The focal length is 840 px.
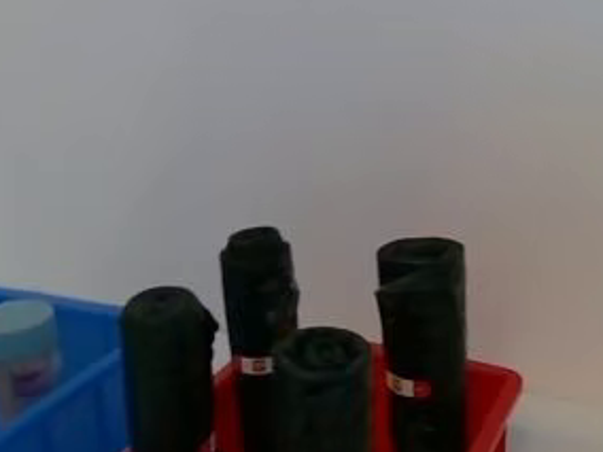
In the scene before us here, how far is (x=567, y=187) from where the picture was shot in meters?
0.535

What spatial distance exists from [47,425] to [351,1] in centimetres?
32.6

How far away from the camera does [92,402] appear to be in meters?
0.527

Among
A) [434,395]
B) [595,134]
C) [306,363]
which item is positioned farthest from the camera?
[595,134]

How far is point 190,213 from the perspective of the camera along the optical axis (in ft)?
2.287

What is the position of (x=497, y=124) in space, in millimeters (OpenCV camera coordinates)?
(130, -68, 545)

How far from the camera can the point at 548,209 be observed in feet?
1.794

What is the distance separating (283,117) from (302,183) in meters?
0.050

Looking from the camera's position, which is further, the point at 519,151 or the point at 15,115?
the point at 15,115

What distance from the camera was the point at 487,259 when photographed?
582 mm

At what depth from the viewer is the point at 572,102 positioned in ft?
1.695

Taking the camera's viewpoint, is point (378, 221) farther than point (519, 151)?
Yes

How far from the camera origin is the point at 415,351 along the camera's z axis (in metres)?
0.434

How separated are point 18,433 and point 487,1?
0.373 m

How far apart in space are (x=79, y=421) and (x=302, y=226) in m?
0.219

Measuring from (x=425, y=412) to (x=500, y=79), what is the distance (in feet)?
0.738

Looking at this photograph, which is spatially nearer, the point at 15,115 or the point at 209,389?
the point at 209,389

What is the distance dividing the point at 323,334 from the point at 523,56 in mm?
261

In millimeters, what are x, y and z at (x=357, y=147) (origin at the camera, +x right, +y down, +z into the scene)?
(41, -56, 603)

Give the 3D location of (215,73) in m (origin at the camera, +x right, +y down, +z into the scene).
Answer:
(-0.061, -0.112, 0.642)

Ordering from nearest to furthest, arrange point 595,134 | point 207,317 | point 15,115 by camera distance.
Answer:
1. point 207,317
2. point 595,134
3. point 15,115

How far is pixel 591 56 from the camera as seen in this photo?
1.645 ft

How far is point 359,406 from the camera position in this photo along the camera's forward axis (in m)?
0.331
